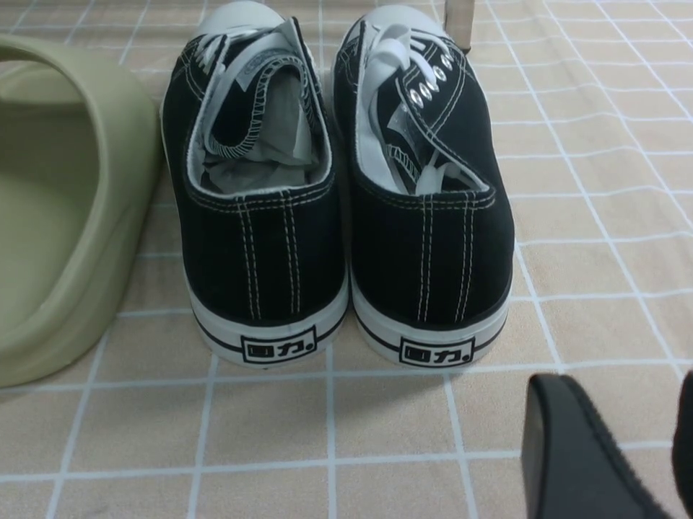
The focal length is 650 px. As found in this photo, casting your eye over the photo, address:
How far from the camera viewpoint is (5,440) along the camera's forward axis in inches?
11.29

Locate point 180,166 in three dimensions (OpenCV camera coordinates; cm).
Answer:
(-7.0, -3.9, 28.0)

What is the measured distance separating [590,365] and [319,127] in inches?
6.46

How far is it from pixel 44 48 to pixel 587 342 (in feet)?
0.948

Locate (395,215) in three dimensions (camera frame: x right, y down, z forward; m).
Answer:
(0.020, -0.018, 0.258)

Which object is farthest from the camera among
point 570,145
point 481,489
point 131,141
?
point 570,145

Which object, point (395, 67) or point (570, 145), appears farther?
point (570, 145)

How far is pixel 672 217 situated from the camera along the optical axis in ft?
1.242

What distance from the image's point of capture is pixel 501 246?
0.274 m

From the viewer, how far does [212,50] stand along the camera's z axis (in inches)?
11.71

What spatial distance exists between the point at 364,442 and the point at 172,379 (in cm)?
9.6

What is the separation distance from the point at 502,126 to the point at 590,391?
23.7cm

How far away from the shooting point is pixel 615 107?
480mm

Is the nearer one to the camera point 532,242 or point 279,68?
point 279,68

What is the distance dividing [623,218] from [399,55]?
0.608 ft

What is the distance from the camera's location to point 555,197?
400 millimetres

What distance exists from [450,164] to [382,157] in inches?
1.14

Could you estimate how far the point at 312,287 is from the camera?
0.284 metres

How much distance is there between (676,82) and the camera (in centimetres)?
50.5

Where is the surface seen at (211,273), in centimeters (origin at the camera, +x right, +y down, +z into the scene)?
(-5.6, 0.6, 27.5)

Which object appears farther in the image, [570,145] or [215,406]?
[570,145]

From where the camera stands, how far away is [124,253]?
1.100 feet

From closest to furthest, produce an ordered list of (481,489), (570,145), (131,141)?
(481,489), (131,141), (570,145)
